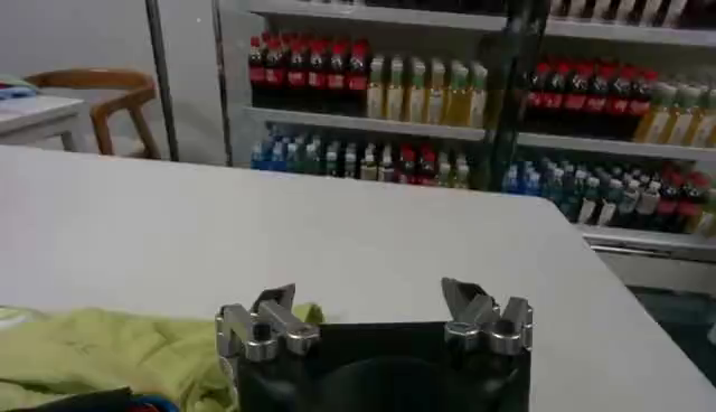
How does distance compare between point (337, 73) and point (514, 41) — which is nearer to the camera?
point (514, 41)

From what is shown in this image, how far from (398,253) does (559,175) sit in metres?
1.14

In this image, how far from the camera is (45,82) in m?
1.62

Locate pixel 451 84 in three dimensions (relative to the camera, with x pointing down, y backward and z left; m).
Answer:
(-0.444, -1.277, -0.308)

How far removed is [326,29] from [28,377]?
151.2 cm

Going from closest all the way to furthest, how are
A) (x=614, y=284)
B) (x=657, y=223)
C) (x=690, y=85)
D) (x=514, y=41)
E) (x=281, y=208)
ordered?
(x=614, y=284) < (x=281, y=208) < (x=514, y=41) < (x=690, y=85) < (x=657, y=223)

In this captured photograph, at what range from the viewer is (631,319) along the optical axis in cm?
39.4

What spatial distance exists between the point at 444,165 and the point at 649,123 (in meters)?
0.70

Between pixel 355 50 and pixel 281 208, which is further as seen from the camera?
pixel 355 50

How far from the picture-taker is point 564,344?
0.36 meters

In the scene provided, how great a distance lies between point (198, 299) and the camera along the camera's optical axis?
0.38 m

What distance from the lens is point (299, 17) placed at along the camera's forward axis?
59.01 inches

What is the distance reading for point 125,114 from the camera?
2.04 metres

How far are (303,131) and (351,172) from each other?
310 mm

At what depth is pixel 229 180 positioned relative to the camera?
2.084 ft

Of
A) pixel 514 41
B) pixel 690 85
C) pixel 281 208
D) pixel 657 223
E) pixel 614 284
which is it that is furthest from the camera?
pixel 657 223

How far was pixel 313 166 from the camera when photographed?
4.742 feet

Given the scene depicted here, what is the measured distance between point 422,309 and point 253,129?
1.86m

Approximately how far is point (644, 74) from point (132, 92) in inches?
74.49

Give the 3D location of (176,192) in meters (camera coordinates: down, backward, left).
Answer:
(-0.034, -0.588, 0.297)

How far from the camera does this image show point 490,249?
50.0cm

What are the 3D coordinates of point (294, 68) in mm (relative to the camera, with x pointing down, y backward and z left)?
(-506, -1299, 238)

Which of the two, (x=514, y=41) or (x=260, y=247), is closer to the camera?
(x=260, y=247)
